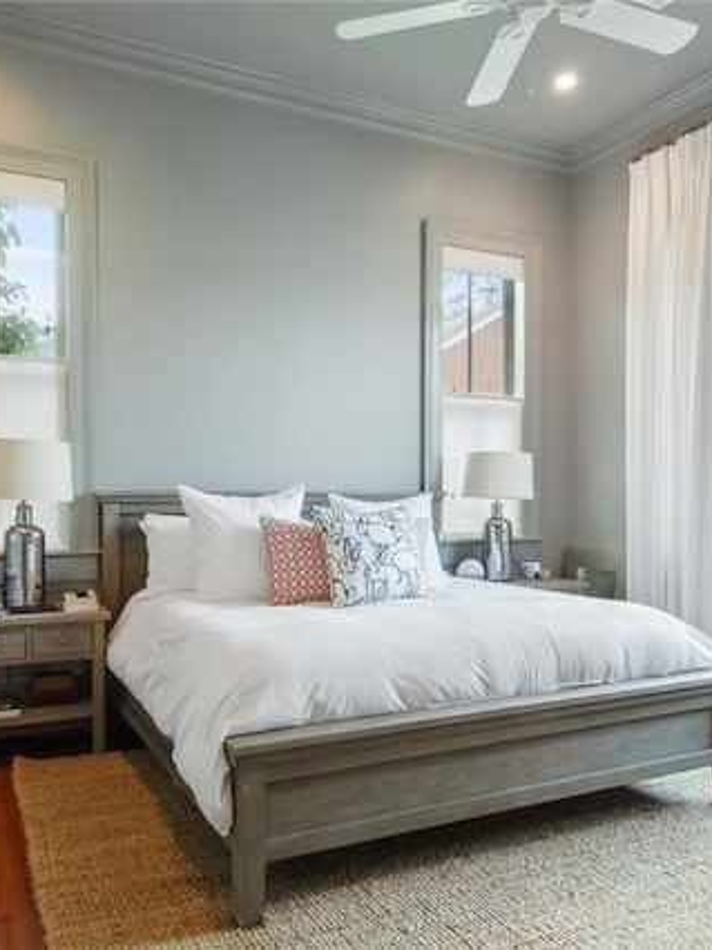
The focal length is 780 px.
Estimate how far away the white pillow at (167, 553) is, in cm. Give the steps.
Endpoints: (163, 514), (171, 592)
Physical span ≈ 35.9 cm
Span in the image = √((171 − 163)² + (592 − 514)²) = 78 px
Depth = focal length × physical span ÷ span in the image = 780 × 35.9 ÷ 78 = 359.0 cm
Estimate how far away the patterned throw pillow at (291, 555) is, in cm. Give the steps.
Endpoints: (296, 520), (296, 604)
Physical span ≈ 35.3 cm
Span in the image = 604 − 520 = 84 px
Depth = focal length × physical span ÷ span in the image = 780 × 35.3 ÷ 84 = 327.8 cm
